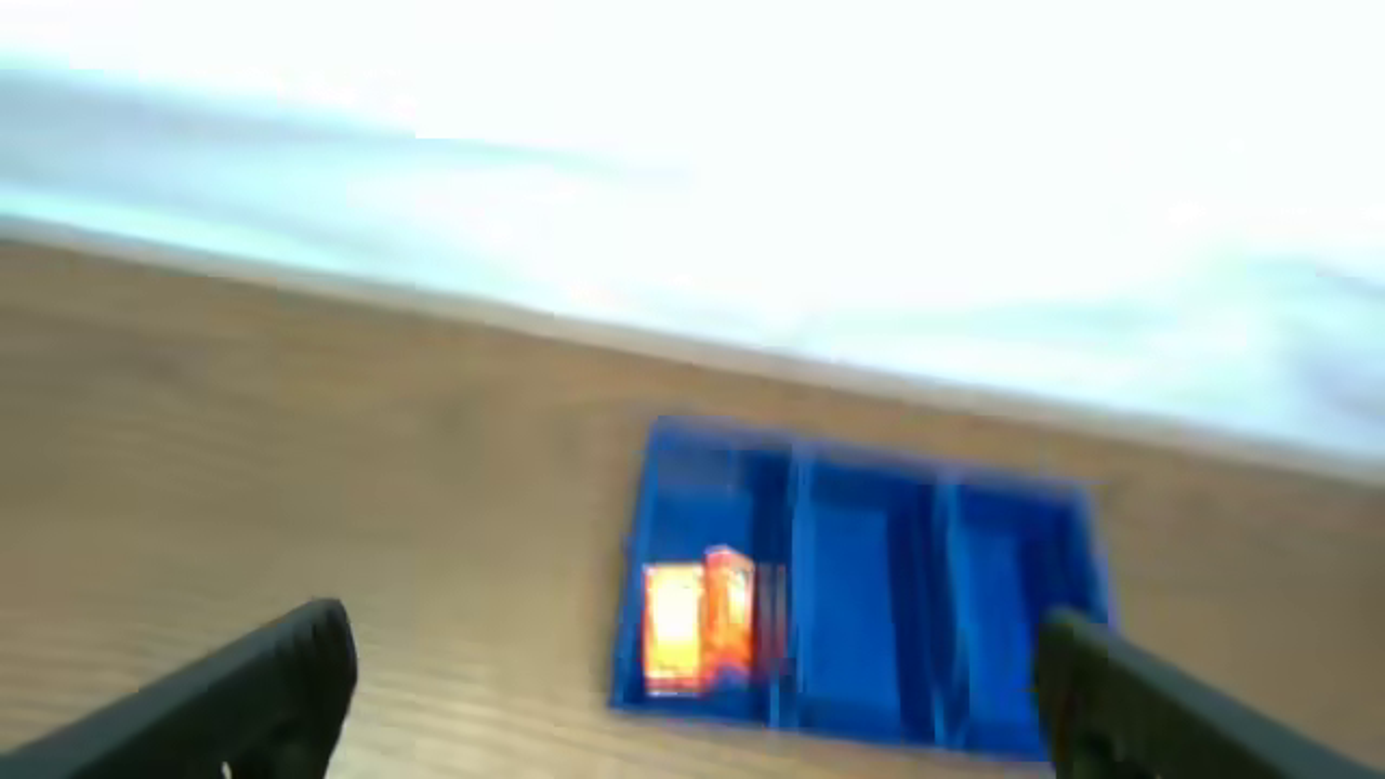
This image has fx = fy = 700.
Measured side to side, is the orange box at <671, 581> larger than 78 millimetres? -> no
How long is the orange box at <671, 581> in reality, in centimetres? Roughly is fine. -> approx. 7 centimetres
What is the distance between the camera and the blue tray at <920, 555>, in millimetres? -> approx. 453 millimetres
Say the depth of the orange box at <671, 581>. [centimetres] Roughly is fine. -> approx. 44 centimetres
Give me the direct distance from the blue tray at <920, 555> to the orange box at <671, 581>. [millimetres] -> approx. 162 millimetres
